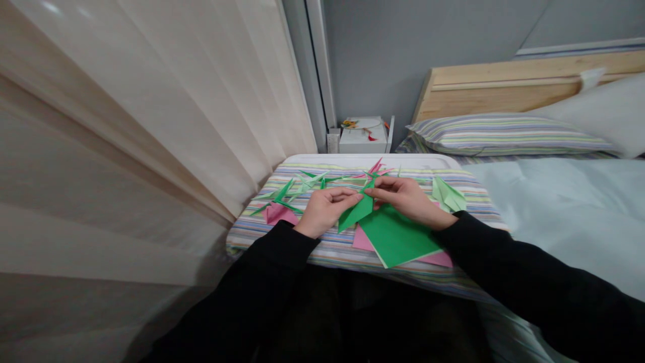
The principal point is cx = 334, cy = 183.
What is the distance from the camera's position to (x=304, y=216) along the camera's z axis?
255mm

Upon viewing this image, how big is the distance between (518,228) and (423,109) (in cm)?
94.8

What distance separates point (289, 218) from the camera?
1.028ft

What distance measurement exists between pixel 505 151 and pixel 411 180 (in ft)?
2.628

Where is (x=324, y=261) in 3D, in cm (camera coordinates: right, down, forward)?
(-1.8, 17.8, 27.6)

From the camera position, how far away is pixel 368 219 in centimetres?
30.5

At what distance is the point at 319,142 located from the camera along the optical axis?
2.972 ft

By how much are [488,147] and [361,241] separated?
0.833 m

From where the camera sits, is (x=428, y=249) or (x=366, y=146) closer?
(x=428, y=249)

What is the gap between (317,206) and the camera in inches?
9.83

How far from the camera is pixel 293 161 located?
19.03 inches

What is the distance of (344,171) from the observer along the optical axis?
417 millimetres

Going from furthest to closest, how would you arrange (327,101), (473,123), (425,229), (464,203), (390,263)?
(327,101)
(473,123)
(464,203)
(425,229)
(390,263)

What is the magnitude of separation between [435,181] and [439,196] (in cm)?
5.7

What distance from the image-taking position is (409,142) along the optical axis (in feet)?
3.703

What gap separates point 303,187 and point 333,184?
7.2 centimetres

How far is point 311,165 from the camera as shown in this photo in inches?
17.68

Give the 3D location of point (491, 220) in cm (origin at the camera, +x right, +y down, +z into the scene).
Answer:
(27.8, 8.6, 28.3)

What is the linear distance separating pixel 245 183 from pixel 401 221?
351 millimetres

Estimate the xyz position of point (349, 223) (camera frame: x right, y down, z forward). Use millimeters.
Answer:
(24, 87, 264)

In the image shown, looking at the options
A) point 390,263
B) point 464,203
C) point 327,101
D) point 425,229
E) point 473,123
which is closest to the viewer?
point 390,263

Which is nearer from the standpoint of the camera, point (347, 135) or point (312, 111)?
point (312, 111)
